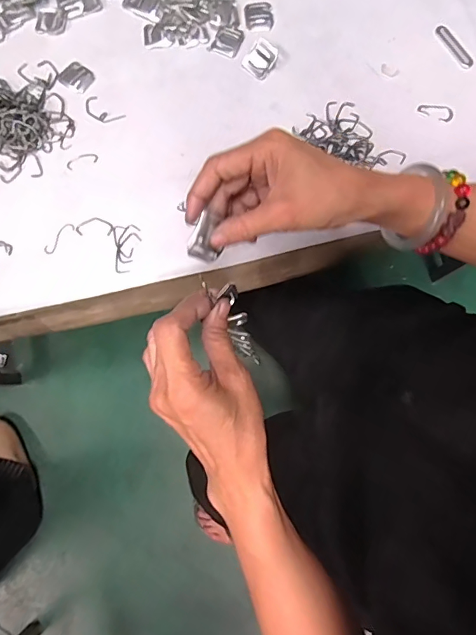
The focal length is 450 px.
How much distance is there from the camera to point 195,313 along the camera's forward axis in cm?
28.8

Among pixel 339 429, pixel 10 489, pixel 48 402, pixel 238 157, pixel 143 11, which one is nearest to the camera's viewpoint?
pixel 238 157

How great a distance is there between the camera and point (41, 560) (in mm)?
1136

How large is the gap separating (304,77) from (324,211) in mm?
271

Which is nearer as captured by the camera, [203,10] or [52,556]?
[203,10]

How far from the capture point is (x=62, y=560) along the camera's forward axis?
3.765 feet

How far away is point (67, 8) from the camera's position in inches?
19.84

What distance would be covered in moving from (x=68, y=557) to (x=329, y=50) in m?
1.216

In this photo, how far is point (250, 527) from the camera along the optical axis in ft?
0.980

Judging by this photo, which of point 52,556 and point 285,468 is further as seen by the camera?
point 52,556

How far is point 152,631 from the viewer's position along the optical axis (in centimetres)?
113.6

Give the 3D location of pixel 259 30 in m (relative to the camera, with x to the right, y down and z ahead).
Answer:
(0.024, -0.322, 0.488)

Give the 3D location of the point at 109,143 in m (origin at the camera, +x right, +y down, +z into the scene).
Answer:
(-0.139, -0.189, 0.483)

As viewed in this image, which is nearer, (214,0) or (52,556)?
(214,0)

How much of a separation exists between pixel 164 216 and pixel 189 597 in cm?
108.2

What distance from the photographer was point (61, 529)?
1169mm

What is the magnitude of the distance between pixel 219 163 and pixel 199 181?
18 millimetres

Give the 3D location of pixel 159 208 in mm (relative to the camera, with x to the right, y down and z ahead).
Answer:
(-82, -115, 470)

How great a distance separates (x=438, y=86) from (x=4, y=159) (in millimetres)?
475

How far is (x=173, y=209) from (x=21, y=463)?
97.1 centimetres

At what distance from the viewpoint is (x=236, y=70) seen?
48.6 centimetres

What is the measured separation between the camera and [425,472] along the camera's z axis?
284mm

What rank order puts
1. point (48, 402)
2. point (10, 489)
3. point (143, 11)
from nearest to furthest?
point (143, 11), point (10, 489), point (48, 402)
